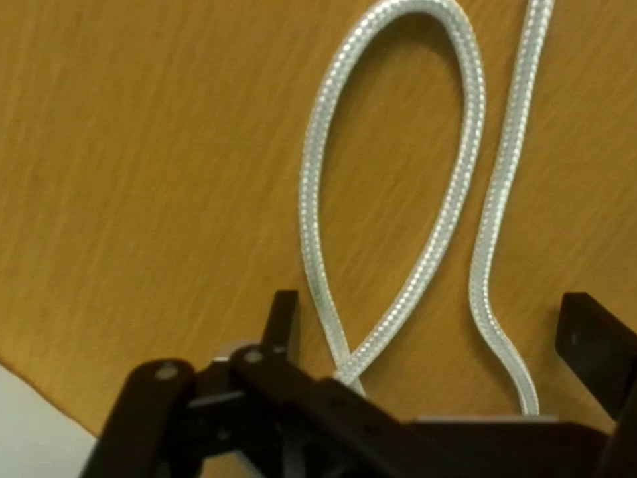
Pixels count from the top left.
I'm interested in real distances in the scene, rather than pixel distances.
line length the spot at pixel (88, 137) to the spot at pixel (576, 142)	14.5 centimeters
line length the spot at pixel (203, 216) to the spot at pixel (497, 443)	10.6 centimeters
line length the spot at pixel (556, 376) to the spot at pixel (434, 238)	7.5 centimeters
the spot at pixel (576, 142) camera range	14.3 centimeters
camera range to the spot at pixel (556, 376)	17.6 centimeters
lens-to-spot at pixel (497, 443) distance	8.8 centimeters
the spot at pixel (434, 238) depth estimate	15.4 centimeters
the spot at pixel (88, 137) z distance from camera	14.7 centimeters
